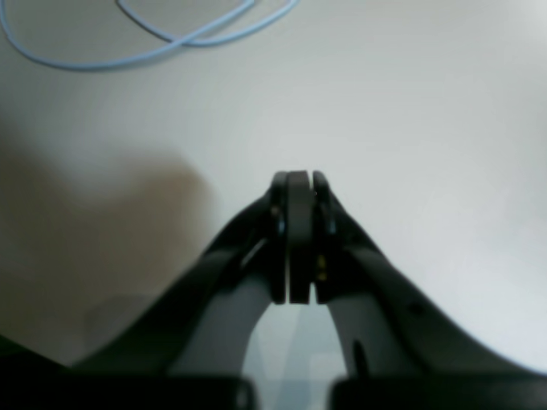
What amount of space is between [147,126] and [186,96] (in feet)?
0.110

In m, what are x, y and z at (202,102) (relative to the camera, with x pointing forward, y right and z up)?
(0.216, -0.048, 0.070)

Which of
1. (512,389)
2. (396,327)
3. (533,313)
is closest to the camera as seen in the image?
(512,389)

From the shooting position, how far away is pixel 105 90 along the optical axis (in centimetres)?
23.1

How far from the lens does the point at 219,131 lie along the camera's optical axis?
210 millimetres

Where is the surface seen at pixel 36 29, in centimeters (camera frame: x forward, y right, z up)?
(25.4, -18.4, 13.7)

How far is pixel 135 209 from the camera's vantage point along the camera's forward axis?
0.209 meters

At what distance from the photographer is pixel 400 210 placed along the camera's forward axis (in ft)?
0.590

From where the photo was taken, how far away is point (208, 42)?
0.732 feet

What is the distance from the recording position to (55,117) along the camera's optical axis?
0.234 meters

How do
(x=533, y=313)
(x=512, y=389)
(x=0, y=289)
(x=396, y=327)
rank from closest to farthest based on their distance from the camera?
(x=512, y=389), (x=396, y=327), (x=533, y=313), (x=0, y=289)

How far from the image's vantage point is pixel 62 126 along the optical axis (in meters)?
0.231

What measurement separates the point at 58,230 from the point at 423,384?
240mm

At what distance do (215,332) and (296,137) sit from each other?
15.3 centimetres

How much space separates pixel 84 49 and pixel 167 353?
26.7 cm

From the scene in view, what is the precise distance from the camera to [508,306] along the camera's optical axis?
0.160 m

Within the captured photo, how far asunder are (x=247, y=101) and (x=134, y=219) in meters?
0.107

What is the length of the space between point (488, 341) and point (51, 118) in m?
0.317

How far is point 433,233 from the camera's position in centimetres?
17.4

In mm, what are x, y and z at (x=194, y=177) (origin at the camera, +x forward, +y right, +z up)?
(206, -51, 18)

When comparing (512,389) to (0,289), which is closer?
(512,389)

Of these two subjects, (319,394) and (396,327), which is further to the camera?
(319,394)
